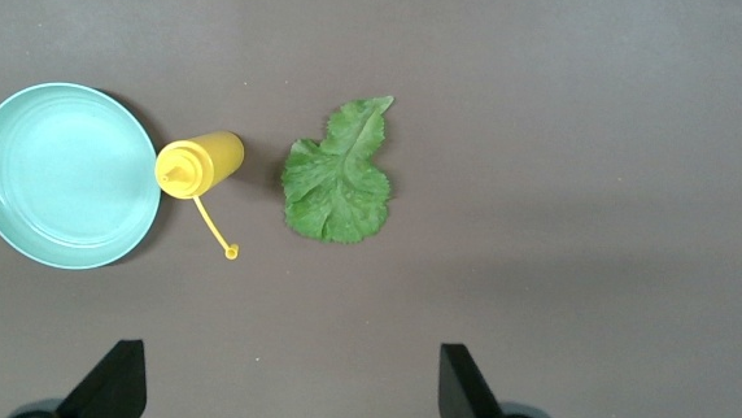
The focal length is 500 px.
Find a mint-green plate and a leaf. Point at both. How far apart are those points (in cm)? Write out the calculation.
Mint-green plate: at (65, 183), depth ≈ 54.3 cm
Leaf: at (336, 192), depth ≈ 53.6 cm
Offset across the image ≈ 29.5 cm
Depth offset = 54.3 − 53.6 = 0.7 cm
Straight-line distance = √(offset across the image² + depth offset²) = √(29.5² + 0.7²) = 29.5 cm
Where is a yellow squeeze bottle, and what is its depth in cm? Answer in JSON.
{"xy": [195, 164], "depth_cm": 39.0}
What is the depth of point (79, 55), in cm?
52.6
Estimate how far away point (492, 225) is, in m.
0.55
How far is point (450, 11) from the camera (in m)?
0.51
